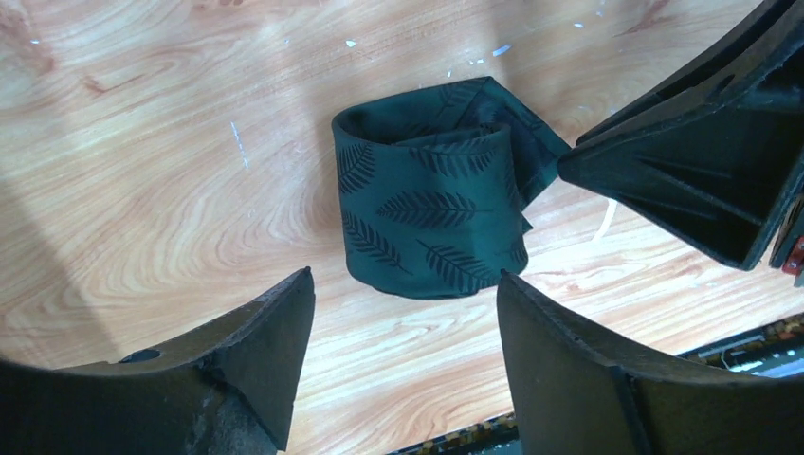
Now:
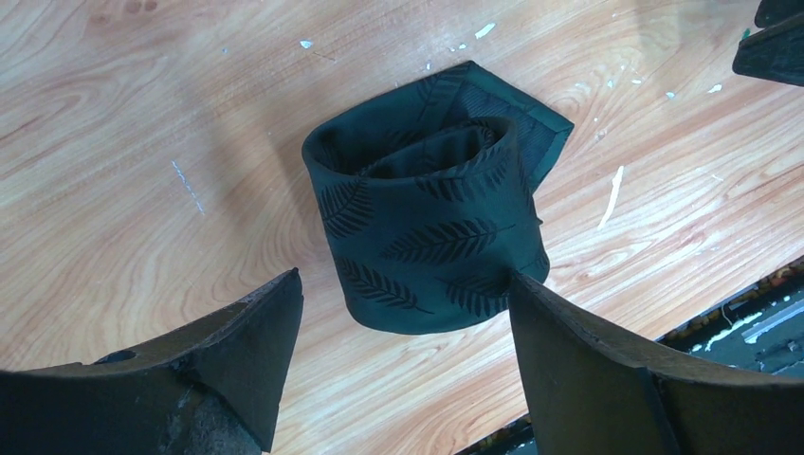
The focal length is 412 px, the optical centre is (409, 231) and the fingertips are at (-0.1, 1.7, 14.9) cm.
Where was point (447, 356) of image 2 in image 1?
[437, 338]
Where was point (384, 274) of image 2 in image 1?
[376, 230]
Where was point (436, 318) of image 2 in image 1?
[415, 279]
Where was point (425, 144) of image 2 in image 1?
[436, 136]
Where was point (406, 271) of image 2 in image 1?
[394, 230]
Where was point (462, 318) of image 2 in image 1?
[437, 285]
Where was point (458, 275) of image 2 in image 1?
[437, 243]
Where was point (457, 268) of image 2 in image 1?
[437, 236]
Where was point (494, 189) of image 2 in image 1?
[476, 173]
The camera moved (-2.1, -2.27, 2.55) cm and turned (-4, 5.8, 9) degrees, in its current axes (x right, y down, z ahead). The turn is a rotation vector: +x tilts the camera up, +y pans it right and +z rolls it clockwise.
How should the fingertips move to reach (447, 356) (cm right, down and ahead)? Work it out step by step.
Same point in image 1: (437, 338)
Lens distortion: small
With the camera's turn undone = (437, 338) rotated by (4, -5.8, -9) degrees = (409, 305)
Parallax in y = 305 − 356 = -51 px
Pixels from centre = 305 − 231 = 74 px
Depth = (focal length × move down − pixels from centre × move ahead) ÷ parallax = (412 × (-2.27) − 74 × 2.55) ÷ (-51) = (-935.24 − 188.7) ÷ (-51) = -1123.94 ÷ (-51) = 22.0 cm
Right of the camera = (x − centre x) × depth ÷ focal length = (447 − 409) × 22.0 ÷ 412 = 2.0 cm
Down from the camera = (y − centre y) × depth ÷ focal length = (356 − 231) × 22.0 ÷ 412 = 6.7 cm
From the fingertips = (right, down, depth) − fingertips = (2.0, 6.7, 22.0) − (-0.1, 1.7, 14.9) = (2.1, 5.0, 7.1) cm
Between the fingers? no
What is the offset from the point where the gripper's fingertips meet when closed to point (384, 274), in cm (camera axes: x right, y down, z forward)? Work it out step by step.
Same point in image 1: (376, 230)
Lens distortion: small
With the camera's turn undone = (376, 230) rotated by (4, -5.8, -9) degrees = (332, 210)
Parallax in y = 210 − 274 = -64 px
Pixels from centre = 210 − 231 = -21 px
Depth = (focal length × move down − pixels from centre × move ahead) ÷ parallax = (412 × (-2.27) − (-21) × 2.55) ÷ (-64) = (-935.24 − (-53.55)) ÷ (-64) = -881.69 ÷ (-64) = 13.8 cm
Right of the camera = (x − centre x) × depth ÷ focal length = (384 − 409) × 13.8 ÷ 412 = -0.8 cm
Down from the camera = (y − centre y) × depth ÷ focal length = (274 − 231) × 13.8 ÷ 412 = 1.4 cm
From the fingertips = (right, down, depth) − fingertips = (-0.8, 1.4, 13.8) − (-0.1, 1.7, 14.9) = (-0.7, -0.3, -1.1) cm
Between the fingers? maybe
